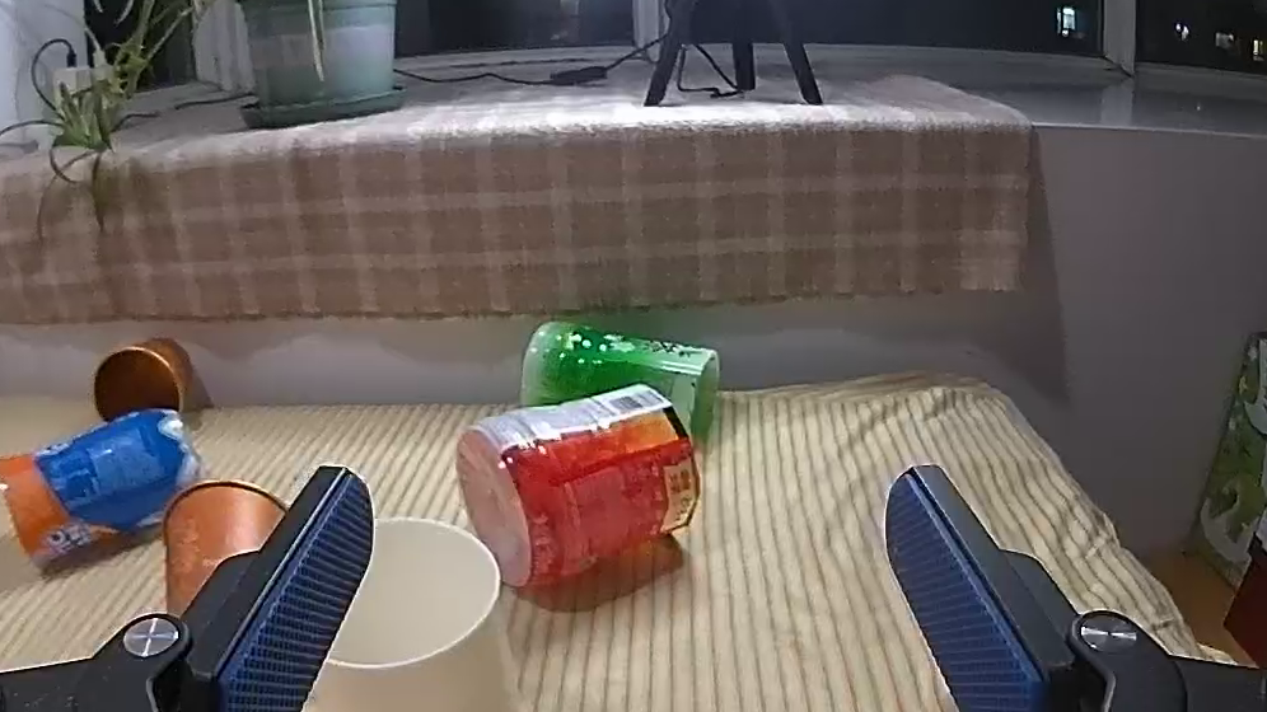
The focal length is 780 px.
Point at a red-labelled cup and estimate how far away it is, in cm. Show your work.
Location: (587, 481)
Opposite edges: (558, 404), (604, 564)
Apparent size = sqrt((604 - 558)**2 + (564 - 404)**2) = 166 px
Real size ~ 7.7 cm
Distance = focal length * real size / apparent size = 780 * 7.7 / 166 = 36.2 cm
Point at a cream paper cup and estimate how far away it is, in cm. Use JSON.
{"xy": [422, 671], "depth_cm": 19.5}
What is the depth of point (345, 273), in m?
0.525
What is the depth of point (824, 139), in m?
0.505
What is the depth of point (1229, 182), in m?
0.521
